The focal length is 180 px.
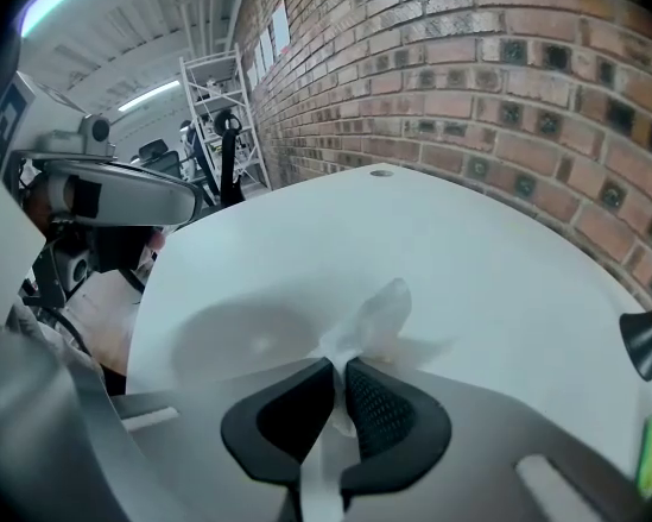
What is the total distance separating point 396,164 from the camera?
0.468m

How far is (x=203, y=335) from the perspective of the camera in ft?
0.463

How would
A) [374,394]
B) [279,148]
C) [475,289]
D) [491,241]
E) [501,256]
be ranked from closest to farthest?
[374,394], [475,289], [501,256], [491,241], [279,148]

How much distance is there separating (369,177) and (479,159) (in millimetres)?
240

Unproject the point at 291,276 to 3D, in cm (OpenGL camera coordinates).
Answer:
(-3.6, -1.6, -18.3)

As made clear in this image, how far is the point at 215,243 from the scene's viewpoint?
0.263 m

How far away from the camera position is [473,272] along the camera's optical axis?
14.8 centimetres

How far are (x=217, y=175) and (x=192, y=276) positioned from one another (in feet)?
7.643

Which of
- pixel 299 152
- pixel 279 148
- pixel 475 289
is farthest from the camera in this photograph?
pixel 279 148

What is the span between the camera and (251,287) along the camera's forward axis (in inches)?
7.05

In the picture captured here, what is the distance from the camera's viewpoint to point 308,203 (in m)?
0.314

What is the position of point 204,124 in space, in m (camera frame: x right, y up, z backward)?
(-1.498, 1.666, -1.685)

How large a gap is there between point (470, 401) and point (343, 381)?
3.87 inches

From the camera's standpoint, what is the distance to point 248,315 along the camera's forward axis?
153mm

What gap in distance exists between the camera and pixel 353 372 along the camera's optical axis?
3.62 inches

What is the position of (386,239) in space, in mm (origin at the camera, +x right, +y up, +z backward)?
(72, 26, -206)

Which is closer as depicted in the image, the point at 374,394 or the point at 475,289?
the point at 374,394

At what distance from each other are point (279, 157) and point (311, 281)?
1.600m

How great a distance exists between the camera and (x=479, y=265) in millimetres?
153

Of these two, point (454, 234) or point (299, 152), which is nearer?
point (454, 234)

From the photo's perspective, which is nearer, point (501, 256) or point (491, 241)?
point (501, 256)

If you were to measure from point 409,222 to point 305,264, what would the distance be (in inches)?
5.90

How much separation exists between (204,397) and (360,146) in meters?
0.715
